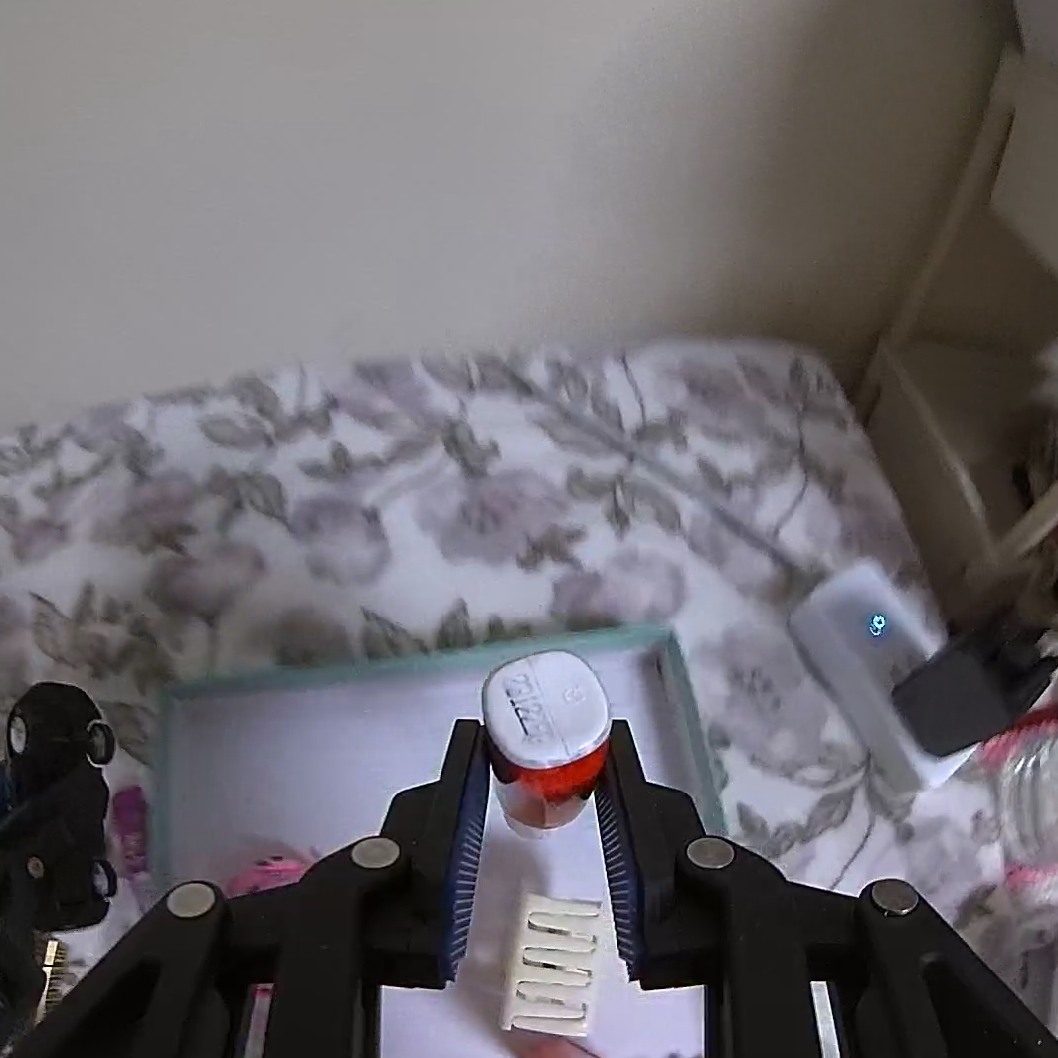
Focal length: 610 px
From the image, the width of the white cap is estimated at 21 millimetres.
The distance from the camera to the white cap comes out to 103 millimetres.
